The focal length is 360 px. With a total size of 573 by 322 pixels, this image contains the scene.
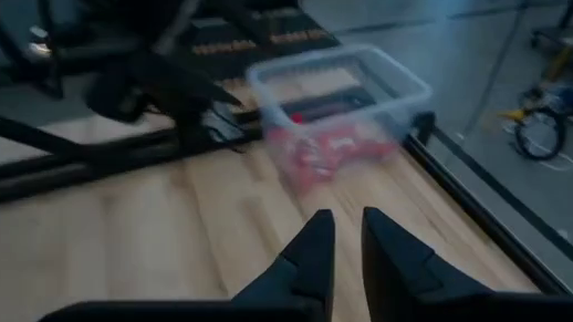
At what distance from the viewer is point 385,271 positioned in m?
0.08

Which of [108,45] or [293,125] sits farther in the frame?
[108,45]

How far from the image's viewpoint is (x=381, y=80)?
25.06 inches

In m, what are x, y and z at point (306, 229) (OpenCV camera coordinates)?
(0.005, 0.017, 0.087)

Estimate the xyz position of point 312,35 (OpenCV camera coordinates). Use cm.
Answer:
(6.6, -30.9, 88.5)

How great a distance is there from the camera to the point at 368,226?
0.297 feet

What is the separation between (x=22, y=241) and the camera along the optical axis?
51.5 centimetres

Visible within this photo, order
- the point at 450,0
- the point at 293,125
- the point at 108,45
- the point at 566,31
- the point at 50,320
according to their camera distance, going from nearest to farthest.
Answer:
1. the point at 50,320
2. the point at 293,125
3. the point at 108,45
4. the point at 566,31
5. the point at 450,0

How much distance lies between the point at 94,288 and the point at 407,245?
1.618ft

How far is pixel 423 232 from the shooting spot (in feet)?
1.74

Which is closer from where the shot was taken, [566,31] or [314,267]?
[314,267]

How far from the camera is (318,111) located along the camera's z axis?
69.7 cm

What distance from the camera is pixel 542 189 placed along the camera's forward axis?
1.73 m

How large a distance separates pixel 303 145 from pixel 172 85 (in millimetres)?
251

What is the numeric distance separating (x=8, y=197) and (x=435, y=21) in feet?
11.56

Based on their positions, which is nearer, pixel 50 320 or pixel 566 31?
pixel 50 320

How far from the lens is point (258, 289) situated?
2.43 inches

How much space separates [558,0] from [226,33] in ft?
12.75

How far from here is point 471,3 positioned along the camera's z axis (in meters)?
3.54

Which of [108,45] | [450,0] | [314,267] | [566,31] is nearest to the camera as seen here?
[314,267]

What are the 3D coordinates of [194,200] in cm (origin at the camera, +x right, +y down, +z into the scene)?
(-14.4, 6.3, 57.3)

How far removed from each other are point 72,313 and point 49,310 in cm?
51.3

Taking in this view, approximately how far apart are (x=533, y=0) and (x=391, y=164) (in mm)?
4018
